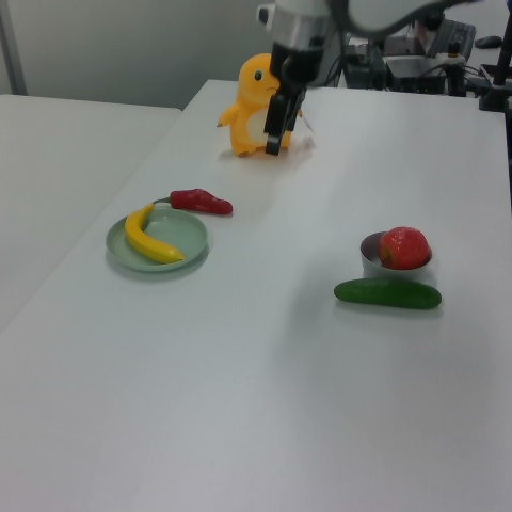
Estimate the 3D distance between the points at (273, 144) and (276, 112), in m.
0.059
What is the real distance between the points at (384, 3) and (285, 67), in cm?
20.0
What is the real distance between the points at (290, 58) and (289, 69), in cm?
1.7
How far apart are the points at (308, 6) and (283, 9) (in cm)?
4.1
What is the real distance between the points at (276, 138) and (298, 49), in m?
0.135
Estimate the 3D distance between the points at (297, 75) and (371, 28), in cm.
16.8
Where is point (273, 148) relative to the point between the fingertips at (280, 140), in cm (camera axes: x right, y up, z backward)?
-1.8, -2.2, 5.1
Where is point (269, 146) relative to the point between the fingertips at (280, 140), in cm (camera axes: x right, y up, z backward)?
-2.5, -1.9, 5.0
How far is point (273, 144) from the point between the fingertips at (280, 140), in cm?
6.0
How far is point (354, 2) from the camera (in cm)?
79.0
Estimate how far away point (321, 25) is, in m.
0.908
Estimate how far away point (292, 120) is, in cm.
108.7
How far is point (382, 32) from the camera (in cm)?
81.0
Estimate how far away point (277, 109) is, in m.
0.964
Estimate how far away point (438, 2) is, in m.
0.779
